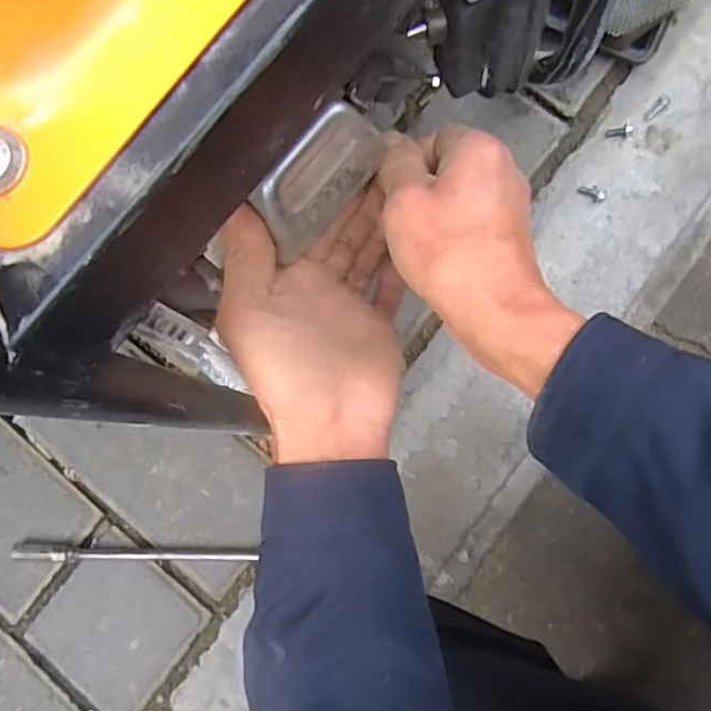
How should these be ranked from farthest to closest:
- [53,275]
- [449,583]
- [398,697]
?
[449,583]
[398,697]
[53,275]

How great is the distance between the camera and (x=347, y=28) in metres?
0.17

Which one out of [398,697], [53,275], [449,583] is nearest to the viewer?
[53,275]

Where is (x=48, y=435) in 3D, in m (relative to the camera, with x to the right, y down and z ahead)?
(-0.269, 0.070, 0.541)

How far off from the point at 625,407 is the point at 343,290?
0.548 feet

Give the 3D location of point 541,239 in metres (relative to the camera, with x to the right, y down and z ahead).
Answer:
(0.156, -0.098, 0.520)

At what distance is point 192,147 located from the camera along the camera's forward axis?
146 millimetres

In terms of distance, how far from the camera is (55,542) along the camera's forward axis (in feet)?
1.73

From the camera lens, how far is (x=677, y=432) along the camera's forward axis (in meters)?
0.23

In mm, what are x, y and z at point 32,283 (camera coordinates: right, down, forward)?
(-75, -17, 143)

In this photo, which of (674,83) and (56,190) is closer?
(56,190)

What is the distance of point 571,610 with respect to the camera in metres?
0.64

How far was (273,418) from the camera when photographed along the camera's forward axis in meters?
0.28

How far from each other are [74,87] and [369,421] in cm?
19.5

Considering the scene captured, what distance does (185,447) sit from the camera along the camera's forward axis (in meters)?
0.52

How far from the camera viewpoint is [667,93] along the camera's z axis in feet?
1.73

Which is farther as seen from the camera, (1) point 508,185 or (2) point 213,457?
(2) point 213,457

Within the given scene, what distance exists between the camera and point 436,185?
28.6 centimetres

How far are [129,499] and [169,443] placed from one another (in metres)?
0.06

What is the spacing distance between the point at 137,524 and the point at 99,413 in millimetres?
366

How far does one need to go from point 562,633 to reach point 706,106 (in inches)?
20.32

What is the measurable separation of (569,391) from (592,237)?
31.2cm

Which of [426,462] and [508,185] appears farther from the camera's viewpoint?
[426,462]
